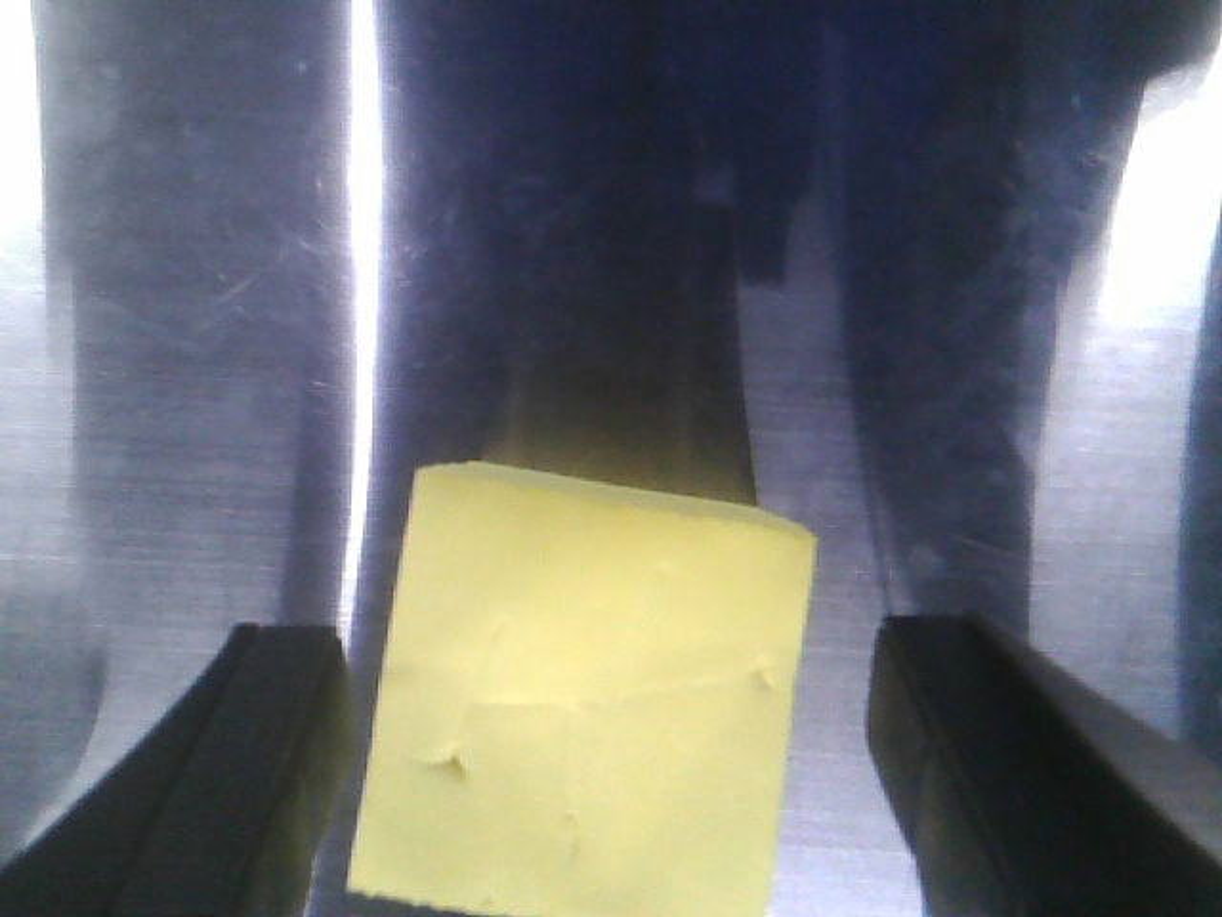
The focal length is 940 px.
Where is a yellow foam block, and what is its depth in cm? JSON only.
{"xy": [592, 663], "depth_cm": 13.3}
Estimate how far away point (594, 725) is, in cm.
13.3
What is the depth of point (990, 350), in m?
0.180
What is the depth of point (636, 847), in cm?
13.5
